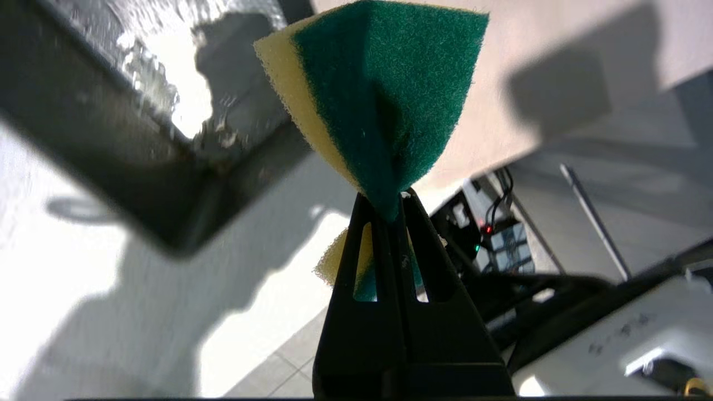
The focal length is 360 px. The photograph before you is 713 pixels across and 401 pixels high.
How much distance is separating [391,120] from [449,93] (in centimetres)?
1.5

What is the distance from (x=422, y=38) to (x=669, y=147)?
621 mm

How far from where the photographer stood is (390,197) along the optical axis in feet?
0.313

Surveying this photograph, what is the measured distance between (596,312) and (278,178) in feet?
1.068

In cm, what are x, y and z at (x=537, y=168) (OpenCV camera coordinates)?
(45.3, -9.4, 90.0)

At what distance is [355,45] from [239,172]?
0.401m

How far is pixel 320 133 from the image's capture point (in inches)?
3.45

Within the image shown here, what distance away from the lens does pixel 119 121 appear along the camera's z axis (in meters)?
0.341

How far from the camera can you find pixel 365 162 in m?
0.087

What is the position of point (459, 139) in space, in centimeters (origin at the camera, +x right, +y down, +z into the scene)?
(7.9, -5.1, 27.9)

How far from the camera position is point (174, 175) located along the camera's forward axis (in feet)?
1.186

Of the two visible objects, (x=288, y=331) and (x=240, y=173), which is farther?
(x=240, y=173)

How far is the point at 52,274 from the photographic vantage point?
0.241 meters

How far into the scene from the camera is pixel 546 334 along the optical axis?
1.164ft

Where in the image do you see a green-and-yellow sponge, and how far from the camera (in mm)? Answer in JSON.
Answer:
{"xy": [379, 94], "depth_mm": 83}

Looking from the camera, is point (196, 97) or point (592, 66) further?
point (196, 97)

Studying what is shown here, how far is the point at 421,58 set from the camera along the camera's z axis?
0.265 ft

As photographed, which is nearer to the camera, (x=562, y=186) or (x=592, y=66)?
(x=592, y=66)
